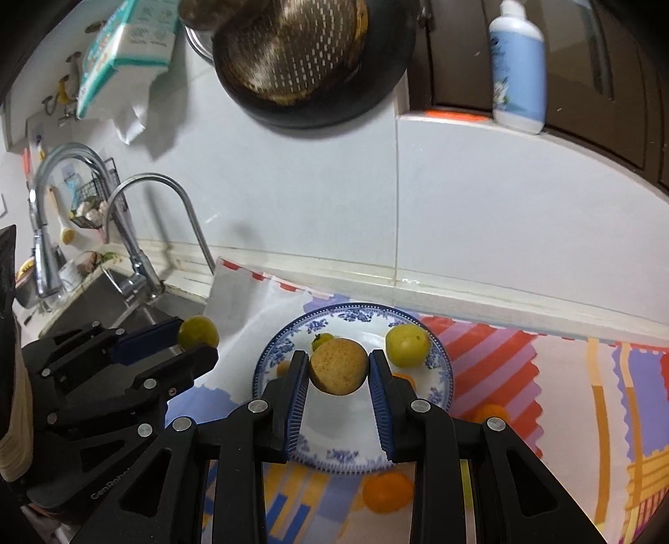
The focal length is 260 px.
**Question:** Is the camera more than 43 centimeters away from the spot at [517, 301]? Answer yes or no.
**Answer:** No

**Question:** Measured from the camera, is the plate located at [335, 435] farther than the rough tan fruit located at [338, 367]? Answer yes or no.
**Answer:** Yes

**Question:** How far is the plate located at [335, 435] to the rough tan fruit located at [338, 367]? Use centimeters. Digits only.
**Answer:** 15.9

